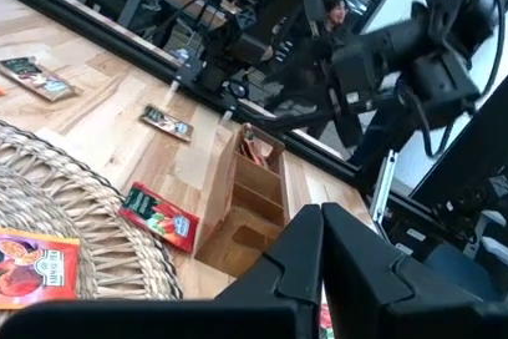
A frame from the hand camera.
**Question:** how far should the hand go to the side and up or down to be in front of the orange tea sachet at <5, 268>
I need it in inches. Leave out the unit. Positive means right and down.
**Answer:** -7.2, +3.7

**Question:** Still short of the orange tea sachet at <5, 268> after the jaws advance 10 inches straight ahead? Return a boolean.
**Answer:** false

